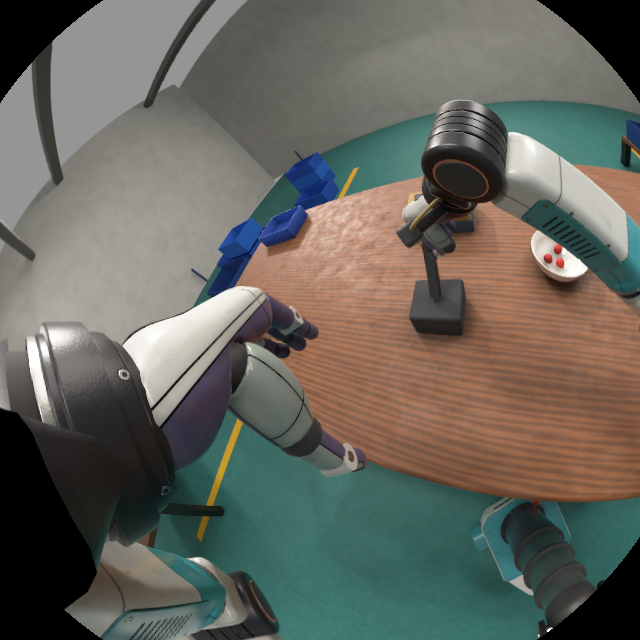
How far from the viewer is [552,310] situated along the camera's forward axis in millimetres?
337

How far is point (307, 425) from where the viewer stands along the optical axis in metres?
0.091

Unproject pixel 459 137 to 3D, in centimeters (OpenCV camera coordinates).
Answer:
(9.5, -12.4, 10.3)

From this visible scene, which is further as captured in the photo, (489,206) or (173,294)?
(173,294)

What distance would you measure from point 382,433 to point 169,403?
1.669 feet

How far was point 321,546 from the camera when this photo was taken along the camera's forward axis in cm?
93.7

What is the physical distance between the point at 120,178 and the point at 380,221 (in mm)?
5246

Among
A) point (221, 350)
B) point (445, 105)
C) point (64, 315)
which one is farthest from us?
point (64, 315)

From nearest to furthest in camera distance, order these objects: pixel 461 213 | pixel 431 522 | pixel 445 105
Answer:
pixel 445 105 → pixel 461 213 → pixel 431 522

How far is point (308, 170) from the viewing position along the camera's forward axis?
3088 mm

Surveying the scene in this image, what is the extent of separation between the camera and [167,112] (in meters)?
3.078

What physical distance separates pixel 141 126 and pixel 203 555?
7329 mm

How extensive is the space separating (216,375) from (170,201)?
5.450m

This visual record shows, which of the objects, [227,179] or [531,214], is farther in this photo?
[227,179]

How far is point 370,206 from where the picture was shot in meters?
0.930

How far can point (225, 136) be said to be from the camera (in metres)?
4.405

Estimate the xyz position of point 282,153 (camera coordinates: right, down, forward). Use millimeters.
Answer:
(-1027, -4561, 5200)

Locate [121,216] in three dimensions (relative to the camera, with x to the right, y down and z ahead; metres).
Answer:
(-3.825, -1.995, 3.018)

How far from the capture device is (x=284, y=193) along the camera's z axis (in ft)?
14.904

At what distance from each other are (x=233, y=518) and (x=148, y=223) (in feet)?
16.287

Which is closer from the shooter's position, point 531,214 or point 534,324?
point 531,214

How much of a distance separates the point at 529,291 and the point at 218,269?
4893 mm

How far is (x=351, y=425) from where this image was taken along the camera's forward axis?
1.696 feet
